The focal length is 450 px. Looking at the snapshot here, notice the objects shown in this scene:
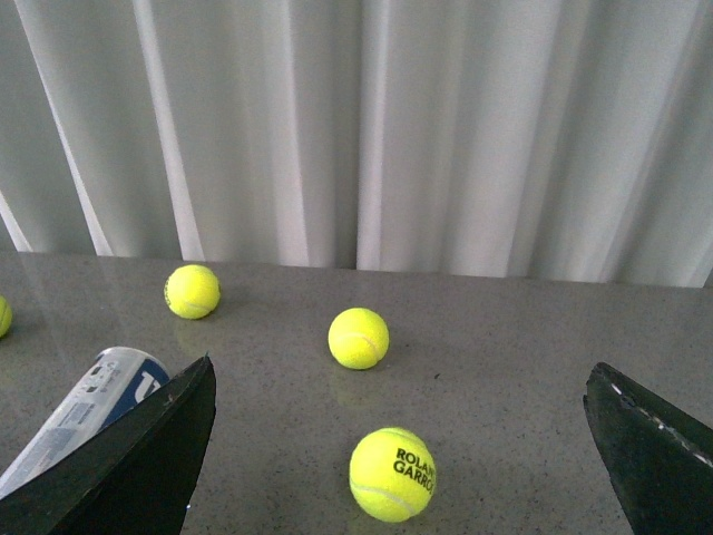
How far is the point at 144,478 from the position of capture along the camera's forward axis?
0.074 metres

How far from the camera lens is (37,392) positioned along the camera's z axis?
46.2cm

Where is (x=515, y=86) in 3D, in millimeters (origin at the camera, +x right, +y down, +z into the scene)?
(194, -229, 541)

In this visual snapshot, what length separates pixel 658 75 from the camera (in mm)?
520

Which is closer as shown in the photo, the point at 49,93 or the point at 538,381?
the point at 538,381

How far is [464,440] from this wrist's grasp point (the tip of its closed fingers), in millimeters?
361

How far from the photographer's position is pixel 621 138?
1.874 feet

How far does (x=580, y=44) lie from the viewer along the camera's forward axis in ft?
1.755

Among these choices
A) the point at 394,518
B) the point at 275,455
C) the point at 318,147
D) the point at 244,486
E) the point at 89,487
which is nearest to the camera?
the point at 89,487

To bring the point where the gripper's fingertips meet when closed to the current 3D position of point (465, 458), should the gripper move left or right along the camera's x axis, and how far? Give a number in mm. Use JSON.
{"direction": "right", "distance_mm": 91}

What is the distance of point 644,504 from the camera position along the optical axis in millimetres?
81

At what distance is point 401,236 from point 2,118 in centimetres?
58.6

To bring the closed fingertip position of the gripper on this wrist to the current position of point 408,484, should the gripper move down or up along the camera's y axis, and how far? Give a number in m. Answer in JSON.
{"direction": "down", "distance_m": 0.132}

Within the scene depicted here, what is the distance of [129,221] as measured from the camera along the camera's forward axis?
70.1 centimetres

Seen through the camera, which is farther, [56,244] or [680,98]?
[56,244]

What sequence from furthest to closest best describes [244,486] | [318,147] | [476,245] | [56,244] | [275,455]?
[56,244] → [476,245] → [318,147] → [275,455] → [244,486]

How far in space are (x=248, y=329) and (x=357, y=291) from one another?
16.6 centimetres

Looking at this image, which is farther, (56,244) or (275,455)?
(56,244)

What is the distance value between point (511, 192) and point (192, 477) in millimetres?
601

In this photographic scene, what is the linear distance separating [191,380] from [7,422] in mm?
476

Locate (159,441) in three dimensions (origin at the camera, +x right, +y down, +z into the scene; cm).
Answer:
(-3.5, 3.0, 7.7)

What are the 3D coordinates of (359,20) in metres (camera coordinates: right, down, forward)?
(0.003, -0.306, 0.534)

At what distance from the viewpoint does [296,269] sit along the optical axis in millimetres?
697

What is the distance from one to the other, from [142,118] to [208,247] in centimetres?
20.6

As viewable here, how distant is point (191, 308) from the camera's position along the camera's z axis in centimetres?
55.0

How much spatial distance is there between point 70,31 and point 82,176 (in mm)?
187

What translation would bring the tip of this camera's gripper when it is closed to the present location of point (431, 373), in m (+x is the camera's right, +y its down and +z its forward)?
(0.076, 0.091, 0.400)
